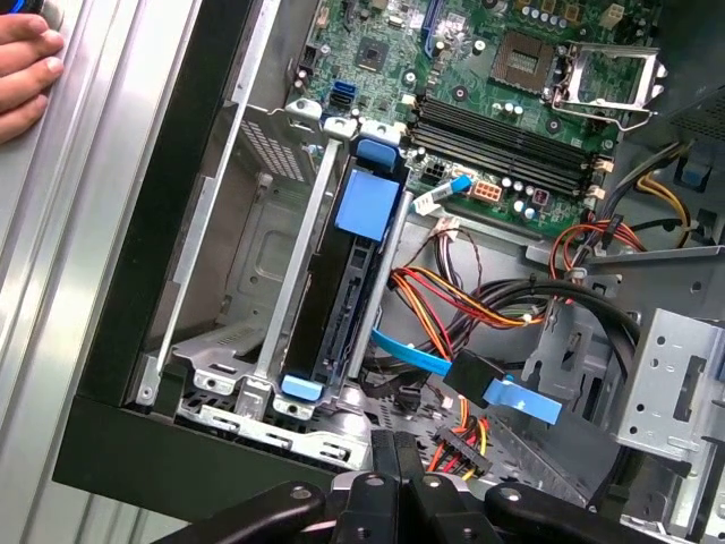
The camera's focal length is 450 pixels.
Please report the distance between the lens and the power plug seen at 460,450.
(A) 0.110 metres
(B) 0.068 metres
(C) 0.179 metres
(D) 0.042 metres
C
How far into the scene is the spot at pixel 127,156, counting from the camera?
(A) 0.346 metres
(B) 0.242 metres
A
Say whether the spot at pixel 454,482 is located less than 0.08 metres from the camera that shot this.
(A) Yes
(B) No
B
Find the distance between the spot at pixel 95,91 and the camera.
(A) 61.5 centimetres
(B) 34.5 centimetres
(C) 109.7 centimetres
B
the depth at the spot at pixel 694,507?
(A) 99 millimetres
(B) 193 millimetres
B
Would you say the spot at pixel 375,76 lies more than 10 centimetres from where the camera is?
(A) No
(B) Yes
B
